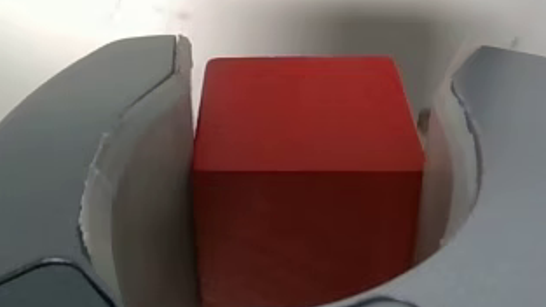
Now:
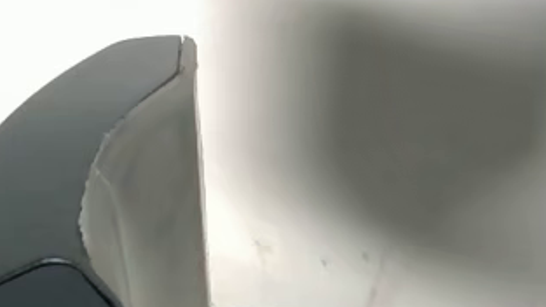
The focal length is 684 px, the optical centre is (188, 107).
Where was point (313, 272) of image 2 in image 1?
out of view
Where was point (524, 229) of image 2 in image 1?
out of view
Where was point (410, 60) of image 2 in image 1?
out of view
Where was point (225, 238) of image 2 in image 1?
out of view
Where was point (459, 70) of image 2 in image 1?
out of view
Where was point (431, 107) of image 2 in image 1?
out of view
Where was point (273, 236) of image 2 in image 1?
out of view
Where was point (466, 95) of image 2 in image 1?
out of view
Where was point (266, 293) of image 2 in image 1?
out of view
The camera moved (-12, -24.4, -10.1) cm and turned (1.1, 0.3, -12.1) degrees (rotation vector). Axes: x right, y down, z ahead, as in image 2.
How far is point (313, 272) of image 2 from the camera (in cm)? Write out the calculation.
Same point in image 1: out of view, so can't triangulate
Estimated depth ≈ 28.7 cm
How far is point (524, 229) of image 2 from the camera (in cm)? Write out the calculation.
Same point in image 1: out of view, so can't triangulate
Estimated depth ≈ 25.0 cm
